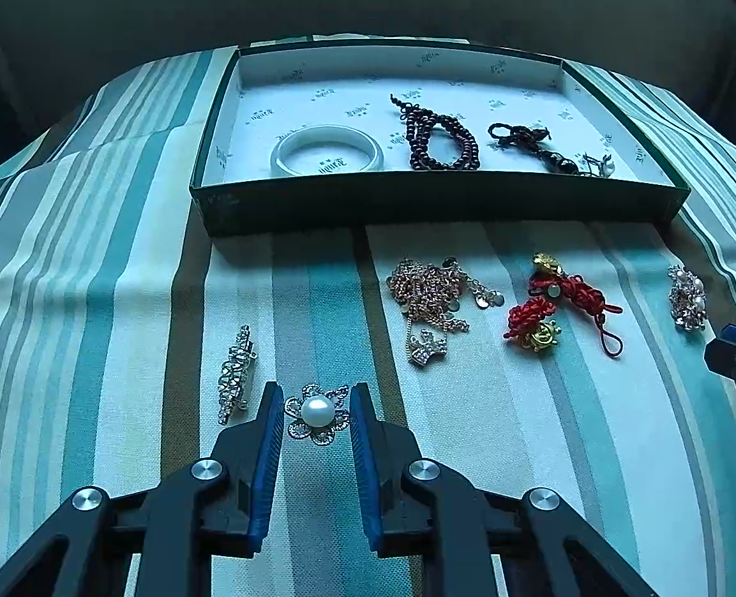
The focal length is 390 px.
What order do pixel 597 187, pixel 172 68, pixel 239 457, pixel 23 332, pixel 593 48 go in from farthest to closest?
pixel 593 48 → pixel 172 68 → pixel 597 187 → pixel 23 332 → pixel 239 457

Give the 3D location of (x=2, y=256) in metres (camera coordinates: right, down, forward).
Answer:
(-0.250, -0.030, 0.183)

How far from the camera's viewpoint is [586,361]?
168 mm

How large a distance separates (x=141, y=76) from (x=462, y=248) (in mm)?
458

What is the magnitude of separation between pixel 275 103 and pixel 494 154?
0.175 metres

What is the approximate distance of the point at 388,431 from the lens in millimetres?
97

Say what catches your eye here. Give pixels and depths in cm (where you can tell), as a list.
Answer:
- pearl flower brooch (318, 414): 12.0 cm
- long crystal brooch (236, 374): 14.7 cm
- green-walled box (433, 200): 19.8 cm
- dark bead bracelet (439, 140)
- white bangle (327, 149)
- dark knotted charm (528, 140): 25.6 cm

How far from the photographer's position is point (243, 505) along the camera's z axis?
0.066 metres

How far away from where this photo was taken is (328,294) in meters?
0.180

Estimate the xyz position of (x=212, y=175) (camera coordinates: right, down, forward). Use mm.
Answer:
(-87, -71, 204)

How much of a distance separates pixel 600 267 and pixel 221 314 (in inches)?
8.20

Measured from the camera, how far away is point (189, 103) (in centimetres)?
32.3

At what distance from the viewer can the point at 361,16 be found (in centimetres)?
60.4

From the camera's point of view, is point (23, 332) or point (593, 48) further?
point (593, 48)

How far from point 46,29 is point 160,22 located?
9.86 inches

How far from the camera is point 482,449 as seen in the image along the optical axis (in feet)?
0.469

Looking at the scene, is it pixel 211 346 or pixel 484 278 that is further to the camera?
pixel 484 278

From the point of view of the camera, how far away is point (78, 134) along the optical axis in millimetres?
316
